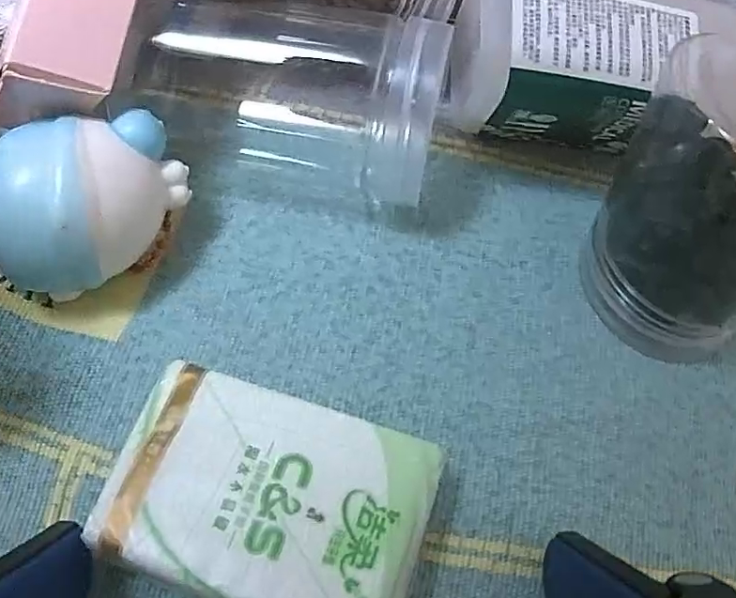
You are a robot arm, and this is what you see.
> Please tell me the depth of the spot at [352, 427] as seen from the camera. In m, please. Digits only.
0.139
> Is the spot at [192, 394] less than 0.24 meters from the camera?
yes
> Between the spot at [4, 479] and the spot at [554, 356], which is nearer the lens?
spot at [4, 479]
> Depth of the spot at [29, 90] from the viewer, in m? Digits only.
0.150
> What distance is the spot at [99, 270] from the camera at, in m? Digits only.
0.158
> what depth is the spot at [467, 113] at
In m, please. Digits only.
0.189
